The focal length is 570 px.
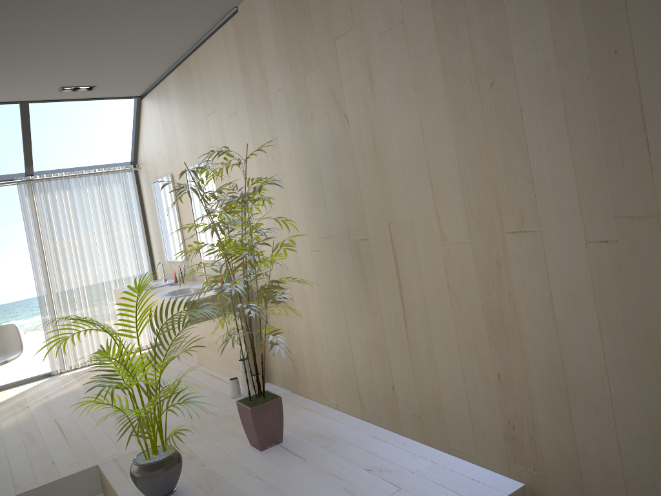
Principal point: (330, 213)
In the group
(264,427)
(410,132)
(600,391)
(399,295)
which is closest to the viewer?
(600,391)

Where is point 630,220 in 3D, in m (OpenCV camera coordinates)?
(0.99, 0.02, 1.88)

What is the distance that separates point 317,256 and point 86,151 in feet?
45.6

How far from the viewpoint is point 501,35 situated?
2186 mm

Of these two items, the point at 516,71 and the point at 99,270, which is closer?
the point at 516,71

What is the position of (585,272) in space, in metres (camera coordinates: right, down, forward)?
(0.91, 0.21, 2.05)

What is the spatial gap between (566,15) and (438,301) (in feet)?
4.47

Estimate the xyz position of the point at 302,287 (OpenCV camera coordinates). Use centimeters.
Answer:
(-19, 49, 380)

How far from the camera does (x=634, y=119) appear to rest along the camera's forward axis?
5.97 ft

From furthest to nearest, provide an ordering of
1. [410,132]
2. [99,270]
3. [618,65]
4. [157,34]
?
[99,270] > [157,34] > [410,132] > [618,65]

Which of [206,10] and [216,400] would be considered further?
[216,400]

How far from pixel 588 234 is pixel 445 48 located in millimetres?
976

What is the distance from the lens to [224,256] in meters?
3.13

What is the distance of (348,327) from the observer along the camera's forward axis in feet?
11.2

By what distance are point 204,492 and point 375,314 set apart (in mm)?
1248

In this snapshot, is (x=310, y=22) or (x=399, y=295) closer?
(x=399, y=295)

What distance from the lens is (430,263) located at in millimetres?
2722

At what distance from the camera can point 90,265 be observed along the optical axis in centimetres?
620

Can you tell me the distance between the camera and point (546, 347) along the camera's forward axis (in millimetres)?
2240

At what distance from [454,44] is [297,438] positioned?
2.33 metres

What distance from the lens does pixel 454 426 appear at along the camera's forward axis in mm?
2761

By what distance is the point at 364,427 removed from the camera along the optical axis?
10.9 ft

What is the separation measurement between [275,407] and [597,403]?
1789mm
